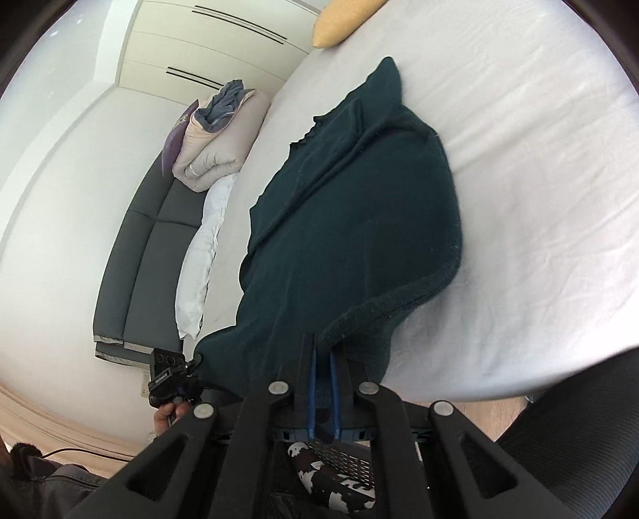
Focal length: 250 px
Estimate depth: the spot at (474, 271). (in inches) Around 5.1in.
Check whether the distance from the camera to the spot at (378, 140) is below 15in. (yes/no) Yes.
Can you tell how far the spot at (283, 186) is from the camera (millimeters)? Around 437mm.
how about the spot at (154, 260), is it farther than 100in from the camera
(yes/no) No.
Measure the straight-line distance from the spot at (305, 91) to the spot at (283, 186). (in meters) Around 0.619m.
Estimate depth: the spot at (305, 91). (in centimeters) Around 74.1cm.
